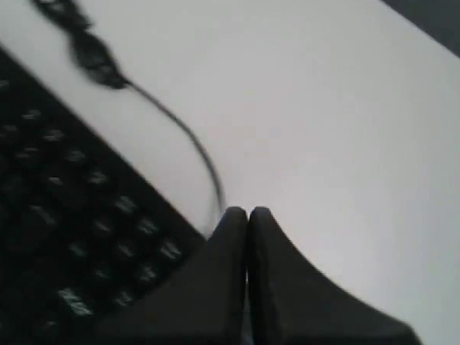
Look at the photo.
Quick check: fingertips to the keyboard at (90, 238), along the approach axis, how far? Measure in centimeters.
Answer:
9.6 centimeters
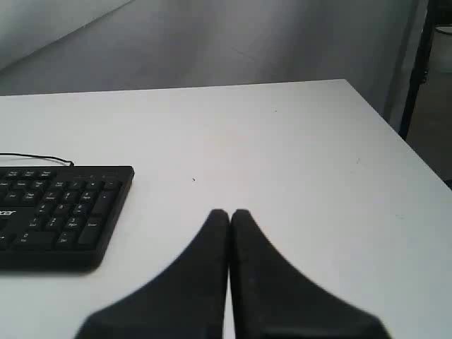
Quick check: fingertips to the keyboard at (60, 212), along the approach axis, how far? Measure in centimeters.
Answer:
18.7 centimeters
